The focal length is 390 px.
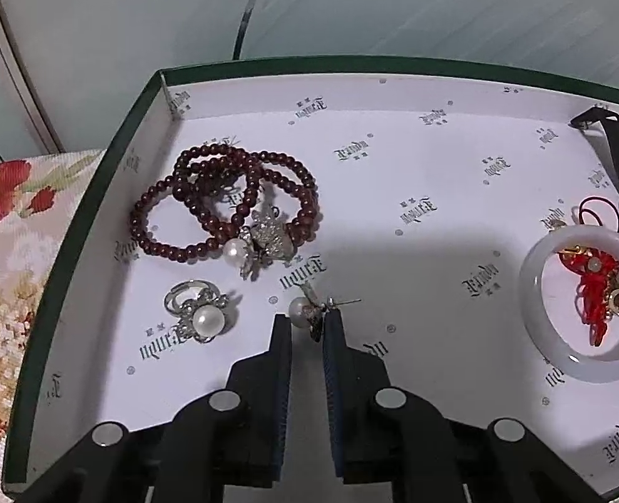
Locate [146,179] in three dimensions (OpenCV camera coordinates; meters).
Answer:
(-0.078, -0.034, 0.170)

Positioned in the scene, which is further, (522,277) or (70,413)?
(522,277)

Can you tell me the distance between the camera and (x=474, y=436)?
0.240ft

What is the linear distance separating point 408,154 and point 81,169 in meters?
0.18

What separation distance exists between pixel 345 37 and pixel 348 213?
10.6 cm

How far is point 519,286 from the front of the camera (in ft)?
0.45

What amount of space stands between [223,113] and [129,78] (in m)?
0.07

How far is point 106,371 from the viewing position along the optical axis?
0.12 metres

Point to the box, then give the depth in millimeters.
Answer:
(84, 211), 124 millimeters

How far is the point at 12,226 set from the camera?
0.17 m

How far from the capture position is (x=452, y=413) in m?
0.11

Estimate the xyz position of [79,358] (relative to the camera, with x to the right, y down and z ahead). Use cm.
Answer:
(-7.9, 3.8, 11.1)

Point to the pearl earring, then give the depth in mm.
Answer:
(311, 309), 134 mm

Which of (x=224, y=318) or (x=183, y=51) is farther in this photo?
(x=183, y=51)

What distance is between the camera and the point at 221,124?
0.654 ft

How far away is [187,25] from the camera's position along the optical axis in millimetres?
179

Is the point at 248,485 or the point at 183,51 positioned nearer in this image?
the point at 248,485

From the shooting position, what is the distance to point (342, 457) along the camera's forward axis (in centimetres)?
6.9

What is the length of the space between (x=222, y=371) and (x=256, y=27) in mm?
174
